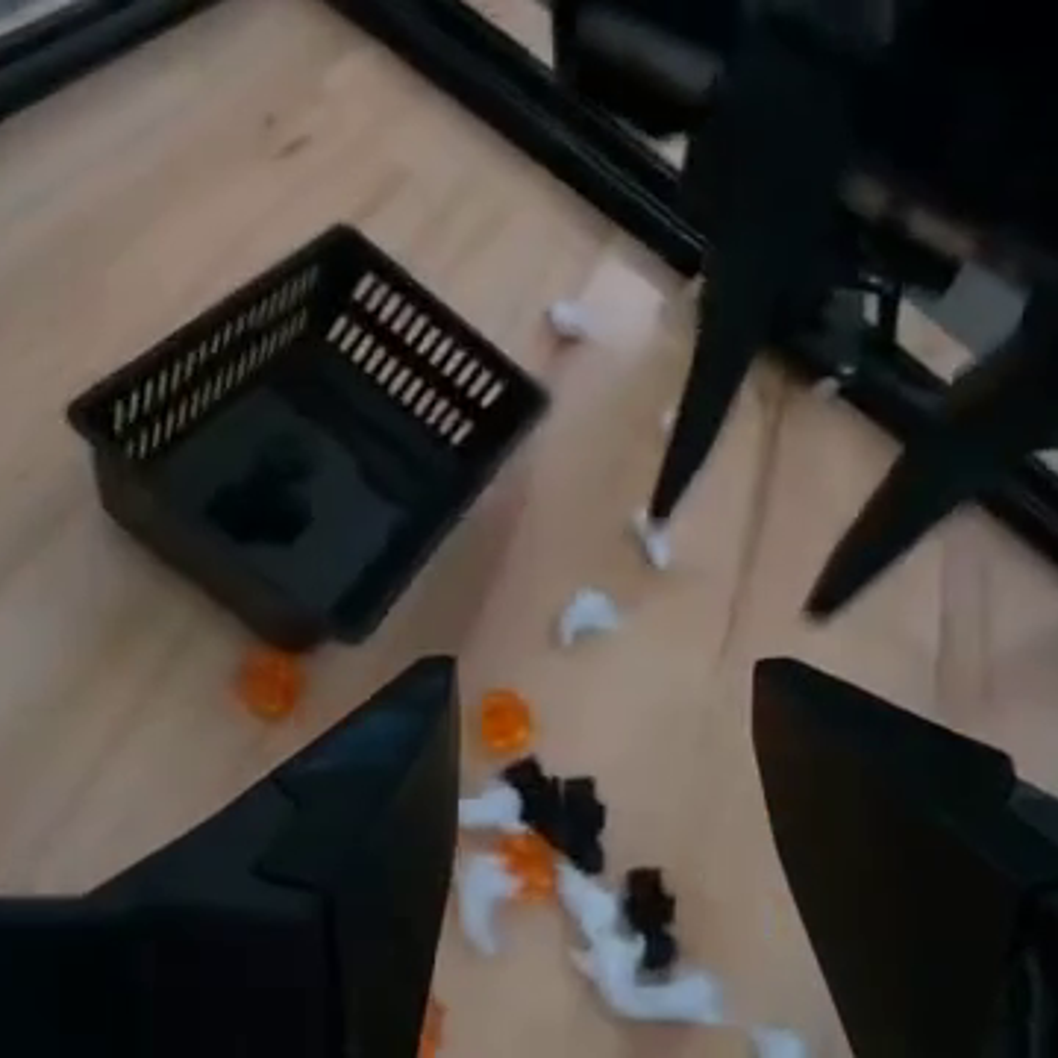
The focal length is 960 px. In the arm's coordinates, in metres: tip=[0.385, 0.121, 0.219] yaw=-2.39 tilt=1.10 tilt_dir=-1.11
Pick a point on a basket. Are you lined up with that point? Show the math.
Basket: pixel (304, 436)
Going straight down, the gripper lands at: (182, 1038)
Offset right in the image ≈ -0.004 m
Offset up in the image ≈ 0.220 m
Image right, in the arm's axes = (cos(yaw), sin(yaw)) = (cos(-2.39), sin(-2.39)) = (-0.731, -0.683)
Image up, in the arm's axes = (-sin(yaw), cos(yaw)) = (0.683, -0.731)
Move = offset right * image right + offset up * image up = -0.004 * (-0.731, -0.683) + 0.220 * (0.683, -0.731) = (0.153, -0.158) m
Target = tip + move = (0.385, 0.121) + (0.153, -0.158) = (0.538, -0.037) m
Length of the move = sqrt(0.153^2 + (-0.158)^2) = 0.220 m
Lined up (within 0.02 m)? 0.220 >= 0.02, so no
